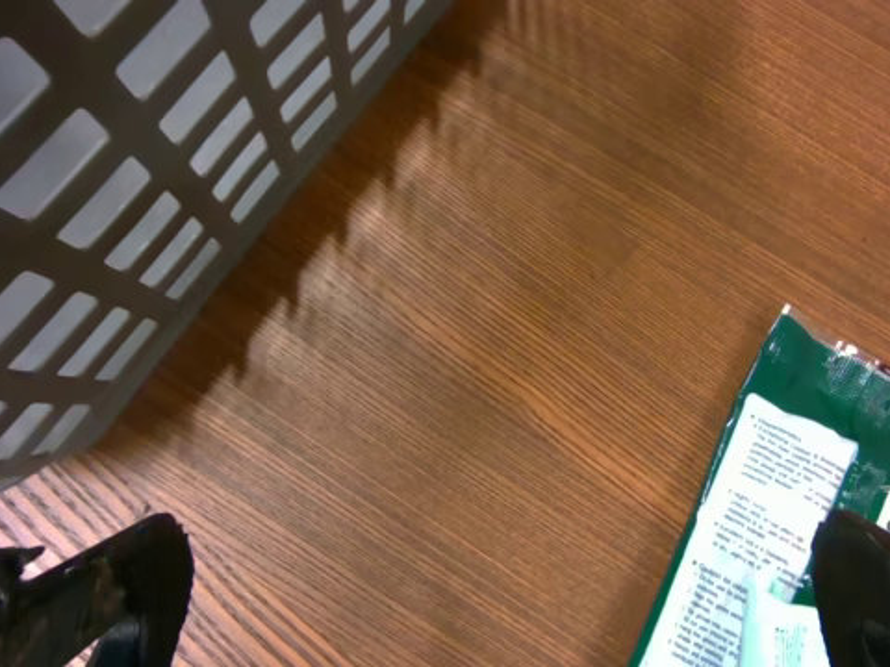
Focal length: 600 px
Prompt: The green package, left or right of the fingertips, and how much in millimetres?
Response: 150 mm to the right.

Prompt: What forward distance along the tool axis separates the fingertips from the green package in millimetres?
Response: Approx. 148 mm.

